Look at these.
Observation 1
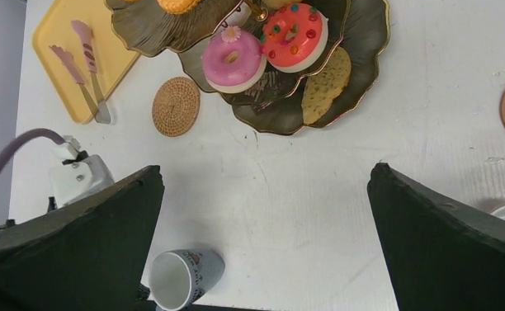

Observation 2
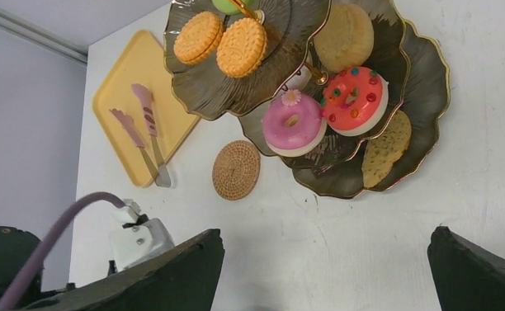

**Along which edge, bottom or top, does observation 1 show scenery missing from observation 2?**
bottom

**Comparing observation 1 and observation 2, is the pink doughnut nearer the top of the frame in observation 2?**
no

